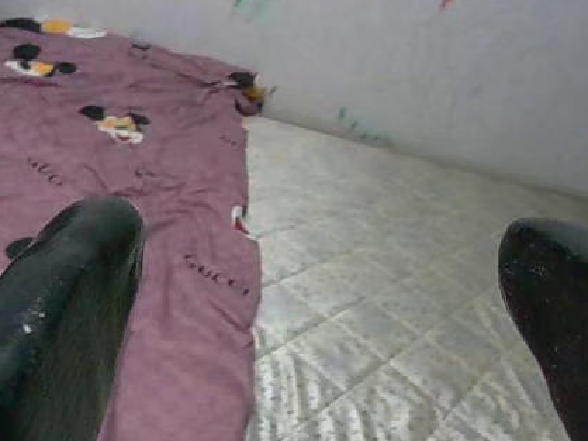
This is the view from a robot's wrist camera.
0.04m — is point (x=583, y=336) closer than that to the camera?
No
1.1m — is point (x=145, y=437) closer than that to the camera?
Yes
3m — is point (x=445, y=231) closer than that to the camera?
Yes
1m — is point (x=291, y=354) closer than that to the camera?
Yes
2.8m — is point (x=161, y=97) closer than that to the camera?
Yes
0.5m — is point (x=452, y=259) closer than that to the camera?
No
